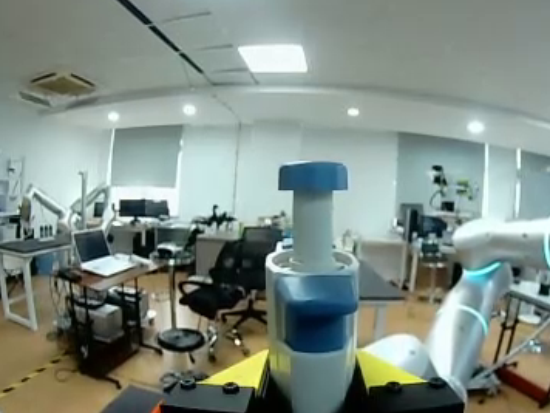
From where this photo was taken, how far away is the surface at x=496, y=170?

4.99 m.

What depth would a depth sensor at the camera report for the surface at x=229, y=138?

The camera is 5.50 m from the surface at x=229, y=138.

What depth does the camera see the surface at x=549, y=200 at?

Somewhere near 4.66 m.

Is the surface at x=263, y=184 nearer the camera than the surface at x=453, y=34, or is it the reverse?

The surface at x=453, y=34 is closest.

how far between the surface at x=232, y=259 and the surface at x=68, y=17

They're about 2.69 m apart.

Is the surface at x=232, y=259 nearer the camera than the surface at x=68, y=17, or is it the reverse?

The closer one is the surface at x=68, y=17.

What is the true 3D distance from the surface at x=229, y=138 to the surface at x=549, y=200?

It's about 6.11 m.

